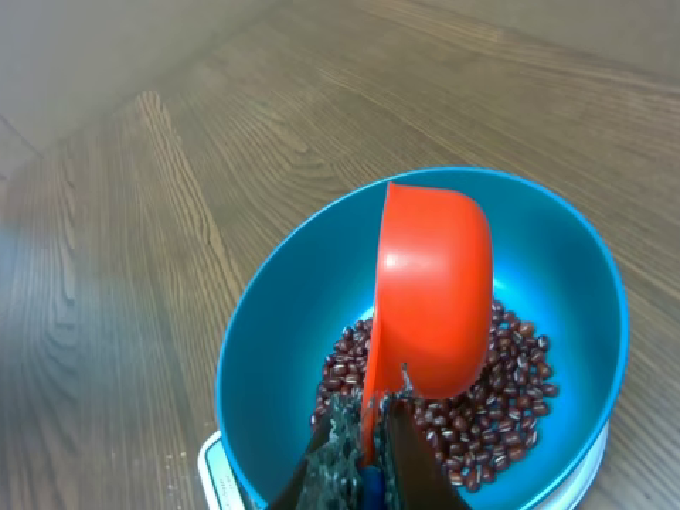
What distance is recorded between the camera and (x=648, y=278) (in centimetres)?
25.3

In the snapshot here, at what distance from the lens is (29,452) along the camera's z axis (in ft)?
1.235

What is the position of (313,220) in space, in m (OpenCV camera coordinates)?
(-0.013, -0.018, 0.245)

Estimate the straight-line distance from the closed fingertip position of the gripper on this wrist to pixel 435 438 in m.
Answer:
0.123

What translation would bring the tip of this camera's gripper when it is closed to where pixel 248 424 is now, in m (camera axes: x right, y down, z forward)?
(-0.046, 0.037, 0.104)

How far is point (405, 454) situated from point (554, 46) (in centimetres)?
48.2

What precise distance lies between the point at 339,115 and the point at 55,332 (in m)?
0.361

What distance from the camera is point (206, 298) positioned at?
40.6 centimetres

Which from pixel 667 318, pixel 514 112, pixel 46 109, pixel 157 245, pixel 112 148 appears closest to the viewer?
pixel 667 318

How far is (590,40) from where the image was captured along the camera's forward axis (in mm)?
395

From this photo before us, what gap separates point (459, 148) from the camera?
395 millimetres

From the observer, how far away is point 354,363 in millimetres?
241

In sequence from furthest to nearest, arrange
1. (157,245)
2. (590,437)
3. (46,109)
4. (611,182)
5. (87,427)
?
(46,109) → (157,245) → (87,427) → (611,182) → (590,437)

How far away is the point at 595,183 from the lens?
0.311 metres

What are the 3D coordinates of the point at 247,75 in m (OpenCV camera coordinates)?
(-0.138, -0.270, 0.704)

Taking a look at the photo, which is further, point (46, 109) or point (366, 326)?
point (46, 109)

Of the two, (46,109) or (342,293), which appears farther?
(46,109)

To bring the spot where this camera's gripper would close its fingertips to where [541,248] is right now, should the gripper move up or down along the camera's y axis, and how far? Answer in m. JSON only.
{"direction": "up", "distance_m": 0.037}

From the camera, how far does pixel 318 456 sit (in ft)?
0.222

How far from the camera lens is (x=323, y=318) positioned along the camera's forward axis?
0.259 meters

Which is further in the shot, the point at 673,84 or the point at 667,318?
the point at 673,84

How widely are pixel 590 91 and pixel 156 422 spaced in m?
0.433

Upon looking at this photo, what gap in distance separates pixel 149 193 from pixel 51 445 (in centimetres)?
30.3

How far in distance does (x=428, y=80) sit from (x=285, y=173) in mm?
184

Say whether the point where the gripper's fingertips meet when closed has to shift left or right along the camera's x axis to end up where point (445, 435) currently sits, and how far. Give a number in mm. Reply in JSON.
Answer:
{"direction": "right", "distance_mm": 39}

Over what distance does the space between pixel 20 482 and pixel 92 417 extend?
63mm

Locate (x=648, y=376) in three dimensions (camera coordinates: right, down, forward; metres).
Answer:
(0.158, 0.062, 0.221)
